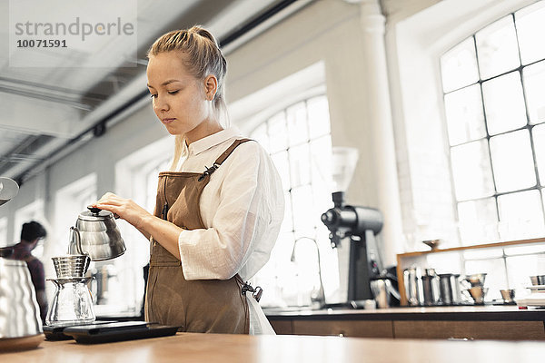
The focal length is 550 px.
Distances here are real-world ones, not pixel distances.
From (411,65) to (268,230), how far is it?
9.75 ft

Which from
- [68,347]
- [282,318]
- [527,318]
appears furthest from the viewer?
[282,318]

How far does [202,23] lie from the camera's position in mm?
5207

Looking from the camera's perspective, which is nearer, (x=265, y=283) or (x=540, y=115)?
(x=540, y=115)

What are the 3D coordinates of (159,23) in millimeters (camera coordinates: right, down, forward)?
(-1076, -1509, 5219)

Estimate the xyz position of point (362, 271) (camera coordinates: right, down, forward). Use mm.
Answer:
(555, 555, 3365)

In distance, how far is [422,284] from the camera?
3.06 meters

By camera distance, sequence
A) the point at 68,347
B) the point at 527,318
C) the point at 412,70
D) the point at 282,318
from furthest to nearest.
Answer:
the point at 412,70
the point at 282,318
the point at 527,318
the point at 68,347

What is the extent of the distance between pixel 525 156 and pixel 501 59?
697 mm

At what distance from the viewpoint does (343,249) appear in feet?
13.5

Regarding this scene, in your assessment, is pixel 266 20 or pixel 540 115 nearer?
pixel 540 115

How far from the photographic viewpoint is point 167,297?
1.31 m

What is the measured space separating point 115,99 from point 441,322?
17.0 feet

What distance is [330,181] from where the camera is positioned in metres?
4.59

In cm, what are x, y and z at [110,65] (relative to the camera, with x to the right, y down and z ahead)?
(-174, -124, 589)

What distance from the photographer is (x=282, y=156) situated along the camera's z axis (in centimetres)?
530

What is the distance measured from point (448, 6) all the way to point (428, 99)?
0.64 meters

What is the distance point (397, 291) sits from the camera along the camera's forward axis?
324 cm

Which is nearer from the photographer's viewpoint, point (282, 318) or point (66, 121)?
point (282, 318)

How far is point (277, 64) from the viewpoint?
499cm

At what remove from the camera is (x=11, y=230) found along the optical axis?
18.5 ft

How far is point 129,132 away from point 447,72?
4060 mm

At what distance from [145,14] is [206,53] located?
13.0 ft
